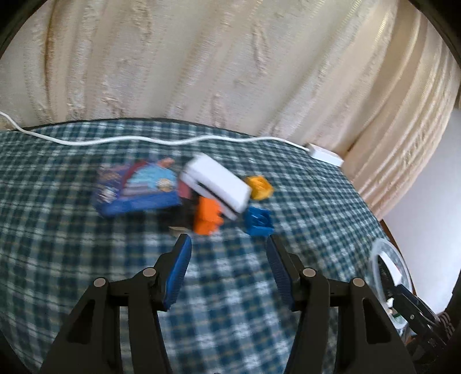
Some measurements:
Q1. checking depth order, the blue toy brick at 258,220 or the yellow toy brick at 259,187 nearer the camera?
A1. It's the blue toy brick.

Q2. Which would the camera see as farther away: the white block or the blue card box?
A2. Farther: the white block

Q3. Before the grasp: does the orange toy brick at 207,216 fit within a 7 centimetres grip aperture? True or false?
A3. True.

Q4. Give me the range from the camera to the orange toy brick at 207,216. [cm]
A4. About 18.8 centimetres from the camera.

